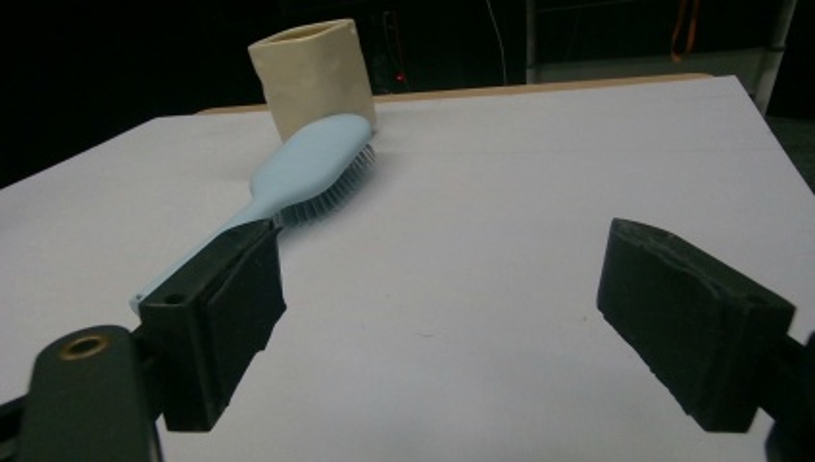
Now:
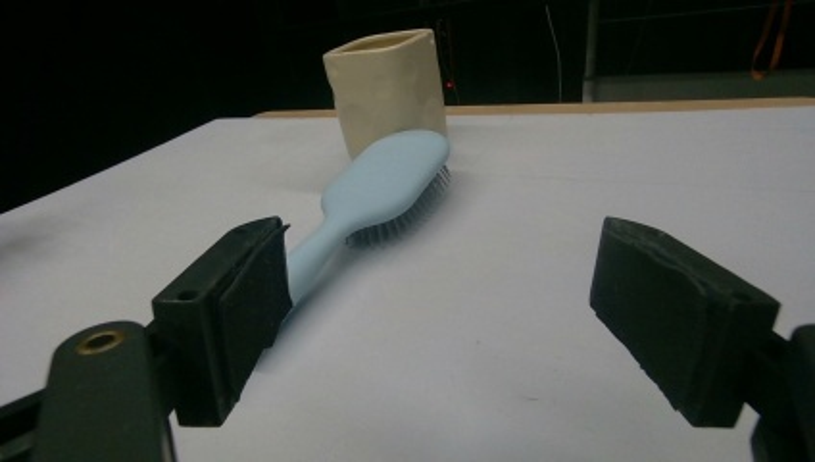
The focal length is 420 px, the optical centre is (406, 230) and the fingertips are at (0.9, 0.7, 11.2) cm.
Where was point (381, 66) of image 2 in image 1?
[303, 55]
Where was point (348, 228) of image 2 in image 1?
[274, 206]
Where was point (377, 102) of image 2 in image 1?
[303, 90]
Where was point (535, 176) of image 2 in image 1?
[455, 152]
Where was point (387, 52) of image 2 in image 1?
[307, 42]
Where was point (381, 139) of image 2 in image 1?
[308, 124]
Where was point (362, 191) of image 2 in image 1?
[286, 171]
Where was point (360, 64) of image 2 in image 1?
[283, 54]
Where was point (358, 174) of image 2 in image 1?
[284, 157]
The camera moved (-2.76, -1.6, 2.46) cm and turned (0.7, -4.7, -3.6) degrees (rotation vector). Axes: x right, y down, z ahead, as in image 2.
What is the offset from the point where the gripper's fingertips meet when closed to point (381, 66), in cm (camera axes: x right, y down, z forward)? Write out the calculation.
In image 1: (303, 55)
Lens distortion: small
Without the rotation = (303, 55) rotated by (-0.7, 4.7, 3.6) degrees = (350, 59)
Disparity in x = 350 - 381 = -31 px
Pixels from centre = 350 - 406 = -56 px
Depth = (focal length * move right - pixels from centre * move ahead) / disparity = (420 * (-2.76) - (-56) * 2.46) / (-31) = (-1159.2 - (-137.76)) / (-31) = -1021.44 / (-31) = 32.9 cm
Right of the camera = (x - centre x) * depth / focal length = (381 - 406) * 32.9 / 420 = -2.0 cm
Down from the camera = (y - centre y) * depth / focal length = (66 - 230) * 32.9 / 420 = -12.8 cm
Offset = (right, down, depth) - fingertips = (-2.0, -12.8, 32.9) - (0.9, 0.7, 11.2) = (-2.9, -13.5, 21.7) cm
Between the fingers? no
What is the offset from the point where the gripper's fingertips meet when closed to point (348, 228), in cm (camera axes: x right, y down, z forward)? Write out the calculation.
In image 1: (274, 206)
Lens distortion: small
Without the rotation = (274, 206) rotated by (-0.7, 4.7, 3.6) degrees = (313, 205)
Disparity in x = 313 - 348 = -35 px
Pixels from centre = 313 - 406 = -93 px
Depth = (focal length * move right - pixels from centre * move ahead) / disparity = (420 * (-2.76) - (-93) * 2.46) / (-35) = (-1159.2 - (-228.78)) / (-35) = -930.42 / (-35) = 26.6 cm
Right of the camera = (x - centre x) * depth / focal length = (348 - 406) * 26.6 / 420 = -3.7 cm
Down from the camera = (y - centre y) * depth / focal length = (228 - 230) * 26.6 / 420 = -0.1 cm
Offset = (right, down, depth) - fingertips = (-3.7, -0.1, 26.6) - (0.9, 0.7, 11.2) = (-4.6, -0.8, 15.4) cm
Between the fingers? no
